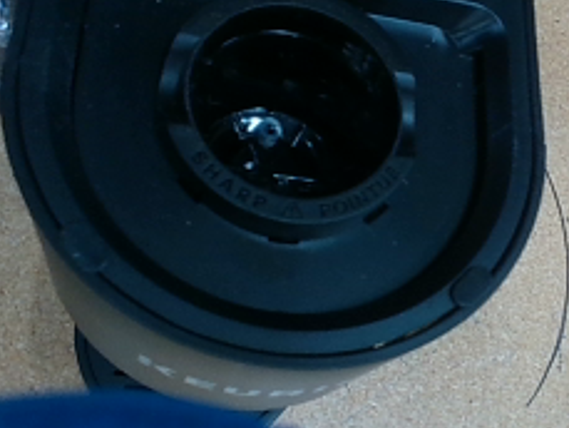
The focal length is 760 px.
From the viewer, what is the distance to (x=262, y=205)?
0.523ft

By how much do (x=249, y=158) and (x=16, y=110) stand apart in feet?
0.223

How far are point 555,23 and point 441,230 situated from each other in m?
0.427

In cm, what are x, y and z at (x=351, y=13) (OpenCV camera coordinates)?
(1.6, -4.7, 18.0)

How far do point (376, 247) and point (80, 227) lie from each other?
0.063 meters

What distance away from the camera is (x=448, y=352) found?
1.451ft

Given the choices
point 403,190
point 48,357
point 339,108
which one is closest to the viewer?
point 403,190

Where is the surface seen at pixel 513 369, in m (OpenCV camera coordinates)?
(0.136, 0.093, 0.446)

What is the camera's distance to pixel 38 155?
152mm

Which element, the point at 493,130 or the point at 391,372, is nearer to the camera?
the point at 493,130

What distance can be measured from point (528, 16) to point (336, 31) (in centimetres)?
5.0

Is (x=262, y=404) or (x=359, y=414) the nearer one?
(x=262, y=404)

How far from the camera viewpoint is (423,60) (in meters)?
0.189

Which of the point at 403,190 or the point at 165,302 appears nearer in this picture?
the point at 165,302

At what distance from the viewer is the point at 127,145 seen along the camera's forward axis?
16.5 cm

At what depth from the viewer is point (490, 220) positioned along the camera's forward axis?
0.170 metres

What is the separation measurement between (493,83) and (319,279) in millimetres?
67

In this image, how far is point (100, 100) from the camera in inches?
6.62

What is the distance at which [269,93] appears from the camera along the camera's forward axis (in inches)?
7.91

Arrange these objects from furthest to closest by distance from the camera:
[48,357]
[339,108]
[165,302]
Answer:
[48,357] → [339,108] → [165,302]

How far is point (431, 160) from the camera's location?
0.591 ft

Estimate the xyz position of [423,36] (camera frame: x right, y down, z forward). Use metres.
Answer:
(0.035, -0.045, 0.192)
